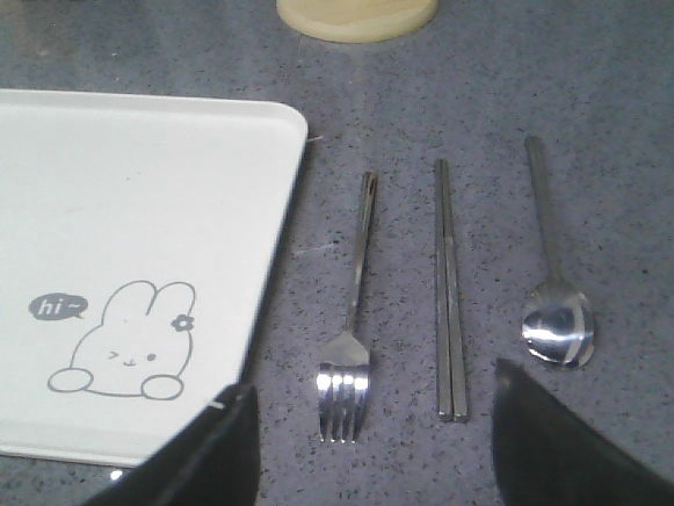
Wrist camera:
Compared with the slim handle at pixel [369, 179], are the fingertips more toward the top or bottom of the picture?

bottom

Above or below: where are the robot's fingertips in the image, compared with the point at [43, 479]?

above

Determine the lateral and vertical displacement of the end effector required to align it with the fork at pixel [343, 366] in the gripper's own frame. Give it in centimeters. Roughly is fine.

2 to the left, 8 down

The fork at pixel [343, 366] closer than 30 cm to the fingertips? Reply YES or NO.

YES

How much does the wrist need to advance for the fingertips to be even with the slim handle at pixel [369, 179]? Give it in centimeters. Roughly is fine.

27

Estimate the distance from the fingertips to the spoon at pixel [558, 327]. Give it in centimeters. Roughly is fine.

20

